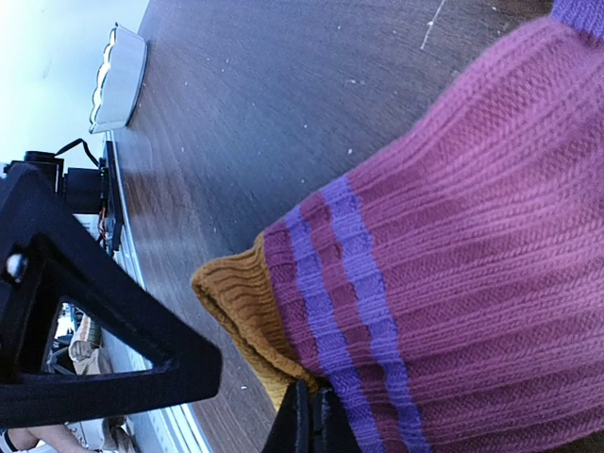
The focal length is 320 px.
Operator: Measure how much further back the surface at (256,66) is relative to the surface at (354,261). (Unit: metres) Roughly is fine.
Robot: 0.05
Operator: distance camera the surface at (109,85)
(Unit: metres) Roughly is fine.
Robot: 0.27
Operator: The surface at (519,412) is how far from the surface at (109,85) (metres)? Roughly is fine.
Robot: 0.38
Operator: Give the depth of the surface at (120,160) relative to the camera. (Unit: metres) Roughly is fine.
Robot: 0.36
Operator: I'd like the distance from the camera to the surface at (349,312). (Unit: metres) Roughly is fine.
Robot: 0.08
